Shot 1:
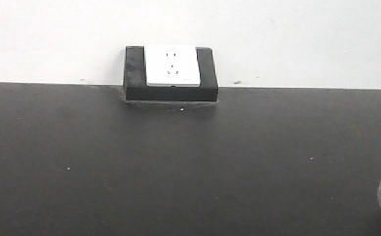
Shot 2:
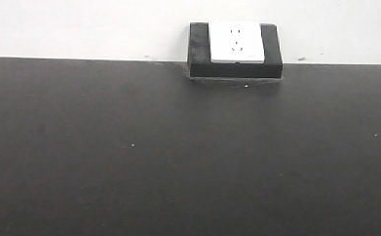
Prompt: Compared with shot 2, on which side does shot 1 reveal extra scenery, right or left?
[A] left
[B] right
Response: [B]

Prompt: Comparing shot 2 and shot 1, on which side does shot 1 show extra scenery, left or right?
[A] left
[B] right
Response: [B]

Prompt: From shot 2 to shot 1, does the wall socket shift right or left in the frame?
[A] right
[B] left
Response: [B]

